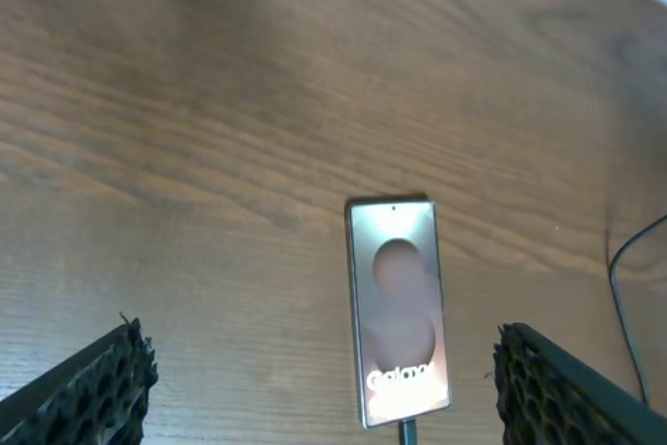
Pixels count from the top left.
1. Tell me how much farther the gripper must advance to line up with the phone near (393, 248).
Something like 22.4 centimetres.
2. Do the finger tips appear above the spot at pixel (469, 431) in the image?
Yes.
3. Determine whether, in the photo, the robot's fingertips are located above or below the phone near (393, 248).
In the photo, the robot's fingertips are below the phone near (393, 248).
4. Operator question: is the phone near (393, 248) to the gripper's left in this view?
No
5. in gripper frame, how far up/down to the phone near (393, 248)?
It's 12.1 centimetres down.
